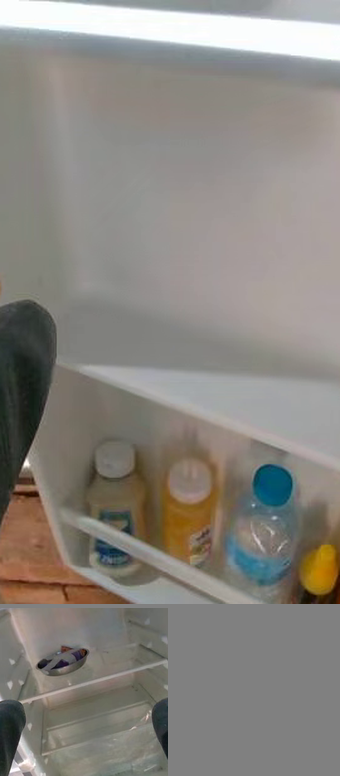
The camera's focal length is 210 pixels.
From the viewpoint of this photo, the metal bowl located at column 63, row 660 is 59.7 cm away.
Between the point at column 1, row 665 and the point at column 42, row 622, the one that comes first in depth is the point at column 1, row 665.
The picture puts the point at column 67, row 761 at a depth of 64.4 cm.
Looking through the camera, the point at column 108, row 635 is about 71.4 cm away.
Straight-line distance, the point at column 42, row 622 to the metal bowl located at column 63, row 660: 16.8 cm.
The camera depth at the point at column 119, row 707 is 74.1 cm.
